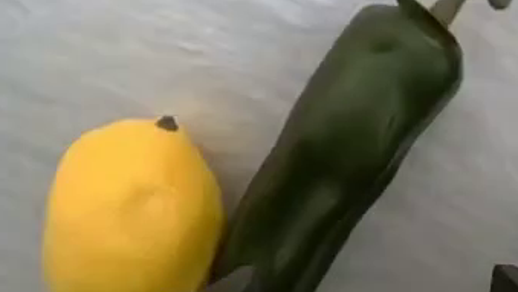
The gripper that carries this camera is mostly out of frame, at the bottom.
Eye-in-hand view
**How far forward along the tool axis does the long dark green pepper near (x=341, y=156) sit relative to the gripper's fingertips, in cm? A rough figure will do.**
3 centimetres

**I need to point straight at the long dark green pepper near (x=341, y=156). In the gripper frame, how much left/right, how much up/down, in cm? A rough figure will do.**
left by 1 centimetre, up by 2 centimetres

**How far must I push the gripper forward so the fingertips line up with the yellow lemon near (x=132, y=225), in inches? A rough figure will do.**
1 inch

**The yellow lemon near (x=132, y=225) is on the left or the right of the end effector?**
left

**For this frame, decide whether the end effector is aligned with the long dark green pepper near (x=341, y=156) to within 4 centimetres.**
yes

